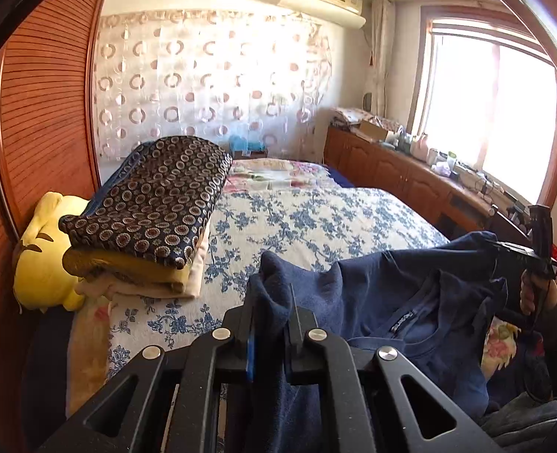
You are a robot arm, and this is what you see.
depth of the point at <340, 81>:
188 centimeters
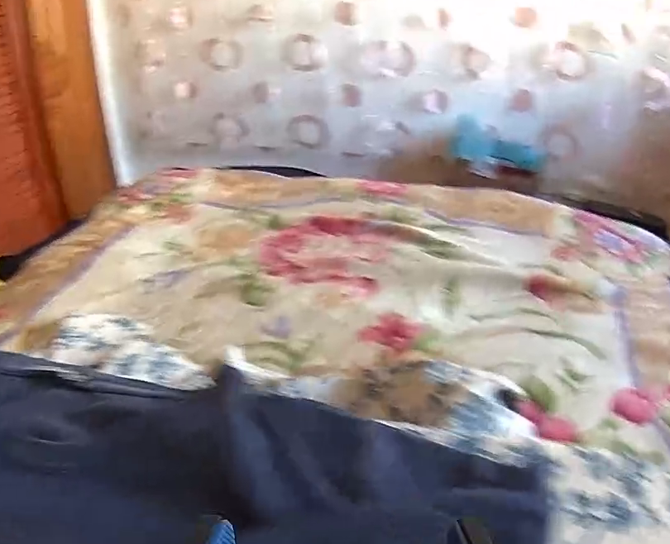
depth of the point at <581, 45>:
142 centimeters
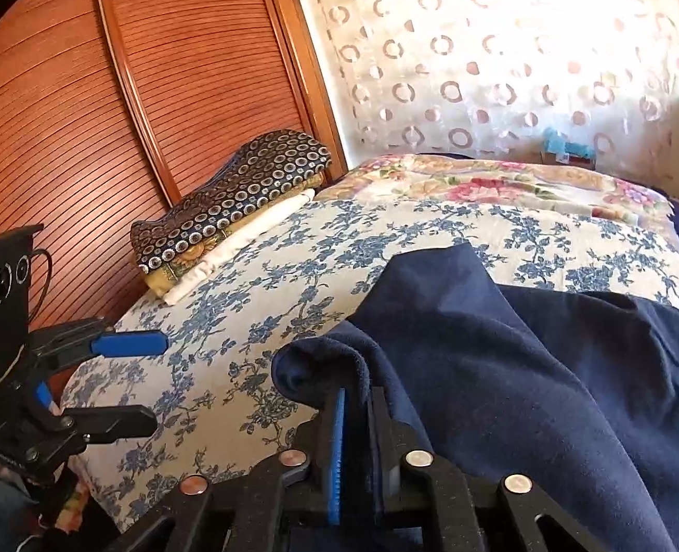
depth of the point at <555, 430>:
10 centimeters
